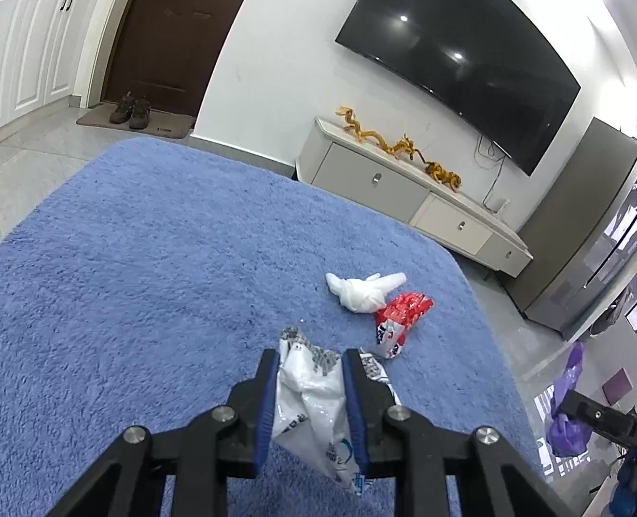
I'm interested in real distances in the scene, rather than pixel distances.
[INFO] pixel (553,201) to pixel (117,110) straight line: 3.2 metres.
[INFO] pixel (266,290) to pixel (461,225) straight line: 1.7 metres.
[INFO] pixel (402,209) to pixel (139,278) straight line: 1.5 metres.
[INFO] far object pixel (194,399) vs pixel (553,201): Pixel (553,201).
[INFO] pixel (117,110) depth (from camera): 1.4 metres.
